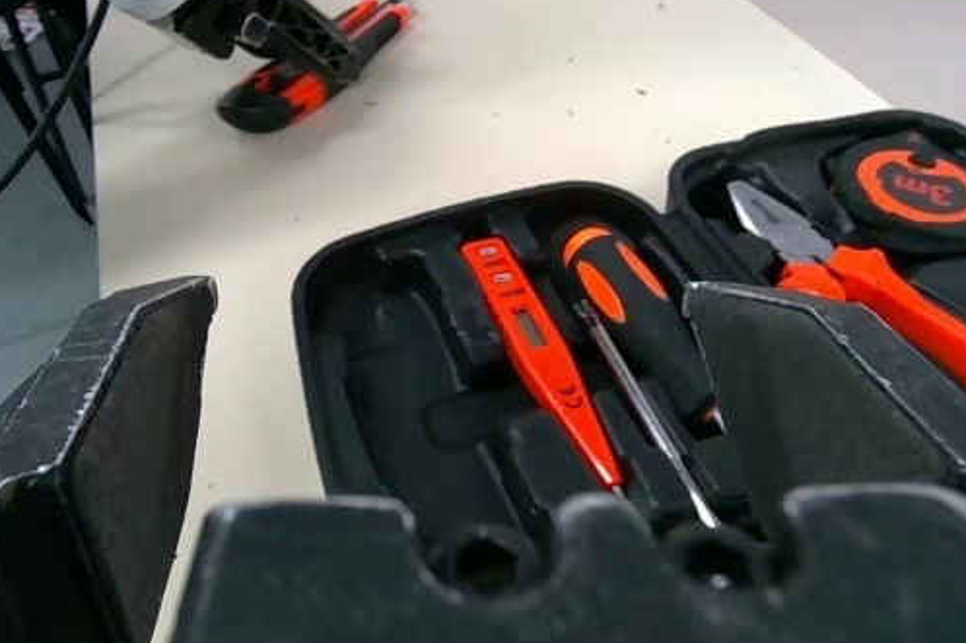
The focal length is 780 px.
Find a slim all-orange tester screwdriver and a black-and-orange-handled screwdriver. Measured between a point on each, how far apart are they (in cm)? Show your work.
Slim all-orange tester screwdriver: at (516, 329), depth: about 25.7 cm
Black-and-orange-handled screwdriver: at (634, 304), depth: about 26.0 cm
Gap in the image plane: about 4.1 cm
Depth gap = 26.0 - 25.7 = 0.3 cm
Distance = sqrt(gap in the image plane^2 + depth gap^2) = sqrt(4.1^2 + 0.3^2) = 4.1 cm
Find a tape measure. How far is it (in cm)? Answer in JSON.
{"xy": [916, 181], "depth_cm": 29.2}
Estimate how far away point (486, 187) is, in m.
0.344
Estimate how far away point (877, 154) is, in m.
0.305
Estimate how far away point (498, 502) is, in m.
0.230
